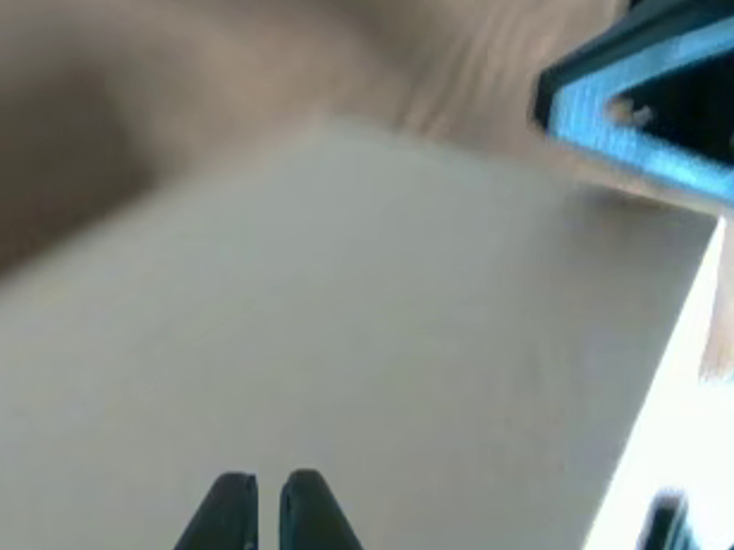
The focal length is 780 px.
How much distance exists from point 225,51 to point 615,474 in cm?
32.3

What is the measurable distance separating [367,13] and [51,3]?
24.6 cm

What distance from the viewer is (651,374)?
159 millimetres

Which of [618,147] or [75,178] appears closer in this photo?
[618,147]

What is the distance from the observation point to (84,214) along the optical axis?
0.313 m

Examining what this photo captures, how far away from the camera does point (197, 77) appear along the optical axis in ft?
1.241

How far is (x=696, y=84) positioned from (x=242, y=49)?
24.6 centimetres

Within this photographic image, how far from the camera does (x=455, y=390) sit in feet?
0.515

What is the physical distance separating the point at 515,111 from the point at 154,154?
0.395 m

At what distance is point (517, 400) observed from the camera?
0.153m

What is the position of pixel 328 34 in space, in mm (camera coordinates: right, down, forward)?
(-25, -149, 476)

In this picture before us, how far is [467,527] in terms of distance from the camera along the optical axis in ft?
0.411

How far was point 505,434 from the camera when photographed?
5.70 inches

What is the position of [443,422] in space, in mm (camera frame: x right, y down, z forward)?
(14, 27, 149)

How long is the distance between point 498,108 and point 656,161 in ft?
1.401

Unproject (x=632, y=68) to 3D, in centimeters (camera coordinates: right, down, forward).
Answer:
(7.0, -5.6, 21.6)

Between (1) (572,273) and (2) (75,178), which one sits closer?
(1) (572,273)

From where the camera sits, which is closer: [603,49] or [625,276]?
[625,276]

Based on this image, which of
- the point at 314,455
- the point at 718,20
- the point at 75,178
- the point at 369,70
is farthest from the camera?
the point at 369,70

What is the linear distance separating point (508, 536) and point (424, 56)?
0.481 m

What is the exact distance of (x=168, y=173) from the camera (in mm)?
353

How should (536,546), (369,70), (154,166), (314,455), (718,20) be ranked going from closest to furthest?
(536,546), (314,455), (718,20), (154,166), (369,70)

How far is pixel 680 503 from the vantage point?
0.743 metres
